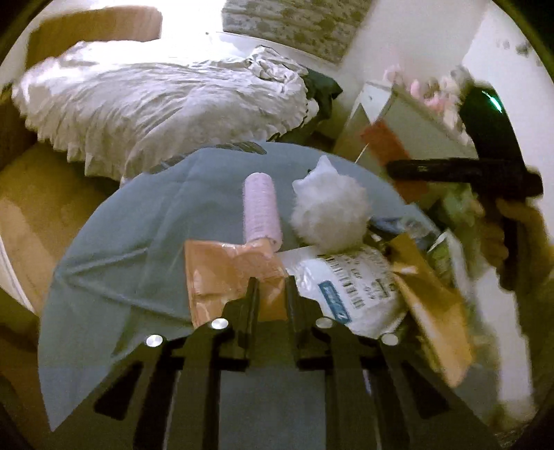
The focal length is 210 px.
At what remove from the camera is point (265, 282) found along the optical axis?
0.12m

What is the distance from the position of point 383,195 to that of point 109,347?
0.38 m

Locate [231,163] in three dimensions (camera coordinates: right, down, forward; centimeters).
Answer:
(-4.3, -7.1, 21.5)

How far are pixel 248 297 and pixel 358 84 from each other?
1.88 meters

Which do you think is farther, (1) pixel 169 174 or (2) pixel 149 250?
(1) pixel 169 174

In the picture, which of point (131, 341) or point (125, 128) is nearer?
point (131, 341)

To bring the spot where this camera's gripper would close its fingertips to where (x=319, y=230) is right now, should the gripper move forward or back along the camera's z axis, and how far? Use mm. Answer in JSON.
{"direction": "forward", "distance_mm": 30}

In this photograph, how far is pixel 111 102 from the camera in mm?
413

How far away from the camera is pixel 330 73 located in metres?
1.35

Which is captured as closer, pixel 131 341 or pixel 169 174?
pixel 131 341

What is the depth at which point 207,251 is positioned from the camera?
0.13 meters

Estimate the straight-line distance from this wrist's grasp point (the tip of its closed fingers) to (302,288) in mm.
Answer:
26

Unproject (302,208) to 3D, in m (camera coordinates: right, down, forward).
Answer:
(0.024, -0.018, 0.171)

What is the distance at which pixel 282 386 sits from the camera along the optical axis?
0.11 m

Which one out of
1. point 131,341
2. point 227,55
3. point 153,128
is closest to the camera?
point 131,341

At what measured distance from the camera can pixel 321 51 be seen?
1.24 meters

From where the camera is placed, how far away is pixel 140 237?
127mm

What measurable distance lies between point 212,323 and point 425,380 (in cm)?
7.9

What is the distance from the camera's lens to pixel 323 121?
5.403 ft

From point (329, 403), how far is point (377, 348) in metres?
0.03

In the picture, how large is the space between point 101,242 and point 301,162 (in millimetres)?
242

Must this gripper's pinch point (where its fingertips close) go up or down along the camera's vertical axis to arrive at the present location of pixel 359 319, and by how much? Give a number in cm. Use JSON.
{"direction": "down", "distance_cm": 2.6}

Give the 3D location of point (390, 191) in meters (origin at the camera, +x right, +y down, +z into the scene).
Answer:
(0.209, -0.069, 0.332)

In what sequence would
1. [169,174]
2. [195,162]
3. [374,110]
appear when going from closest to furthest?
[169,174]
[195,162]
[374,110]

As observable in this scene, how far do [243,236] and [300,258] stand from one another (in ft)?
0.15

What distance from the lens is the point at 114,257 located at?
0.11m

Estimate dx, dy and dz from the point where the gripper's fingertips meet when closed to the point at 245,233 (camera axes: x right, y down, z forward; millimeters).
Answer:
(-19, -33, 25)
